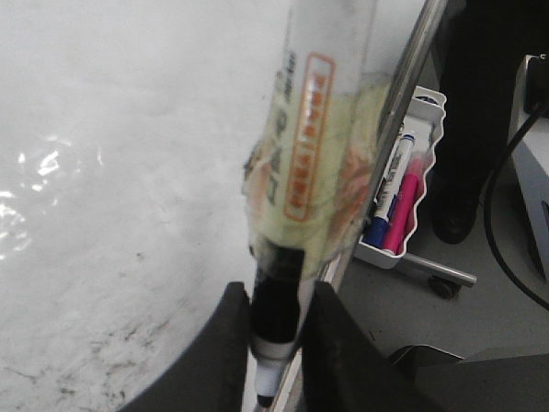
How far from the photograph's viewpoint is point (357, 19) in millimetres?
78

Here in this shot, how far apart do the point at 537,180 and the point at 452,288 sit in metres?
0.88

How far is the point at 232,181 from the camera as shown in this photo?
0.20 metres

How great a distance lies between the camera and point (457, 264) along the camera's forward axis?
131.6 centimetres

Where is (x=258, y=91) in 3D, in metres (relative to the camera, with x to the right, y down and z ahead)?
(-0.008, -0.056, 0.221)

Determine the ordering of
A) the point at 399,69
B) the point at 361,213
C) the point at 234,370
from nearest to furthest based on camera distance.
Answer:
the point at 234,370 → the point at 361,213 → the point at 399,69

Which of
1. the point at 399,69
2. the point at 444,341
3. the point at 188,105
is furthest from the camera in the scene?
the point at 444,341

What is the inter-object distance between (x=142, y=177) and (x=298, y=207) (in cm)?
9.6

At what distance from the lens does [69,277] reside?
0.496ft

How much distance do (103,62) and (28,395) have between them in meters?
0.11

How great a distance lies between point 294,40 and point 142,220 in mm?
111

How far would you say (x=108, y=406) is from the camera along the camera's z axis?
15.6cm

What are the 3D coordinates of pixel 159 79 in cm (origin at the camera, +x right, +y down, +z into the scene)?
(-4.7, -5.1, 18.3)

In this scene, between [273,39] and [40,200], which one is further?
[273,39]

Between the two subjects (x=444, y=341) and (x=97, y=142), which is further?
(x=444, y=341)

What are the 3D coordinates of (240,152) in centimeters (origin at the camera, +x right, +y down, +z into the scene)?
(-1.6, -2.5, 20.8)

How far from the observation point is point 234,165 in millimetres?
205

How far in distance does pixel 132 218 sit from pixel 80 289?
0.03 m

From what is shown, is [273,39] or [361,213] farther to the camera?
[273,39]

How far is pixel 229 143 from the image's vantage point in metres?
0.20

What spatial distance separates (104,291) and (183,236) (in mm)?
36

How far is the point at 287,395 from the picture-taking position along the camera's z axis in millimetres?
202

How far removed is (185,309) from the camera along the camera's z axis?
0.588 feet
